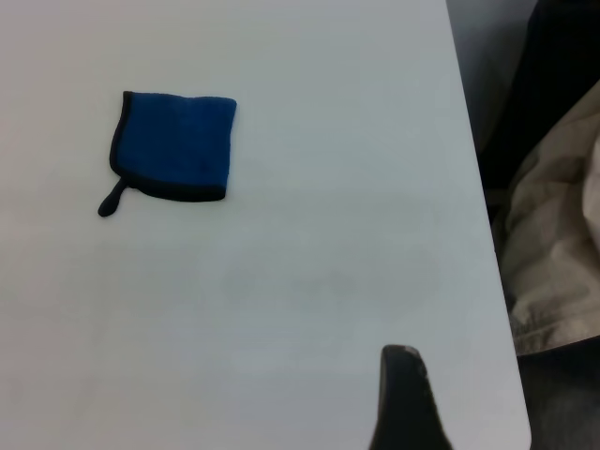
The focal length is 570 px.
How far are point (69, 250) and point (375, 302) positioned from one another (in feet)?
0.897

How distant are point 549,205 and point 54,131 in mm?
586

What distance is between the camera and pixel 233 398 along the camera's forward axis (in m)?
0.453

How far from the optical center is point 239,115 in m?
0.592

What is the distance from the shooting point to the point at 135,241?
516 millimetres

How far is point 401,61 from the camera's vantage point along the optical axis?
0.643 meters

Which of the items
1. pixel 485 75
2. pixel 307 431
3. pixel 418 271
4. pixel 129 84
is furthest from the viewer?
pixel 485 75

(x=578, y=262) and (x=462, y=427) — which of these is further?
(x=578, y=262)

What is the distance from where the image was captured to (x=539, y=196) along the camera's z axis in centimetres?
75.6

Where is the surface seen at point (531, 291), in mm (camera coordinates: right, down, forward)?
(291, 76, 708)

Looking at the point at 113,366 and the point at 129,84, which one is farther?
the point at 129,84

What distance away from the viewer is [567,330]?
2.170 ft

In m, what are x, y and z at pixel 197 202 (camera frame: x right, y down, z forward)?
(-0.092, -0.026, 0.539)

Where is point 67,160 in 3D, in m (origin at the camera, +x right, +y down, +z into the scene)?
(-0.220, -0.067, 0.554)

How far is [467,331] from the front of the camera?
49.1 cm

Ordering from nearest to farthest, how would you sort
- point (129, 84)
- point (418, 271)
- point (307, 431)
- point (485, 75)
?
point (307, 431), point (418, 271), point (129, 84), point (485, 75)

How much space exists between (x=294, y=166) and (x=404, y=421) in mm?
482

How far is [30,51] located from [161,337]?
1.191 feet

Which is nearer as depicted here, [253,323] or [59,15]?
[253,323]

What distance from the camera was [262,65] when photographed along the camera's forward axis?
2.063 ft

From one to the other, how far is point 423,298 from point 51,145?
38.3 centimetres

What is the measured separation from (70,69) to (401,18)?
378 millimetres

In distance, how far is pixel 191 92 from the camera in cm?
60.5
